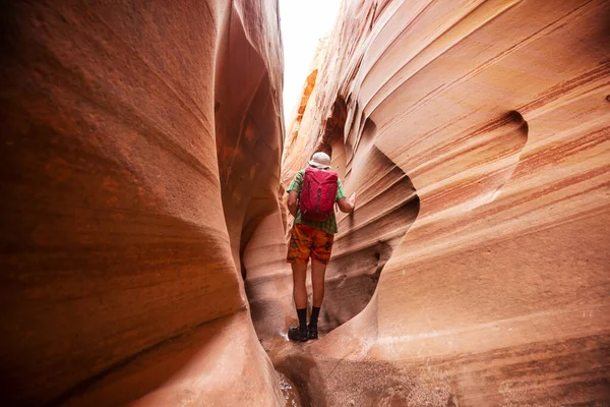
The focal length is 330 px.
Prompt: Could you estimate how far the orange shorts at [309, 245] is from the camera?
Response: 322 cm

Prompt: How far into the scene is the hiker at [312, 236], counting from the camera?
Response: 322 cm

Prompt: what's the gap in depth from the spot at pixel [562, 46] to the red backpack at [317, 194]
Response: 83 cm

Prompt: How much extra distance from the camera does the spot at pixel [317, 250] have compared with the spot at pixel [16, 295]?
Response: 197 cm

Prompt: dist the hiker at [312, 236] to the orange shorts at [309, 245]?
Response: 9 cm

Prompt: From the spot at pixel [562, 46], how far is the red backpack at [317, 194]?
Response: 205 cm

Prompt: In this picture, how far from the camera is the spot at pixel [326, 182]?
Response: 304 cm

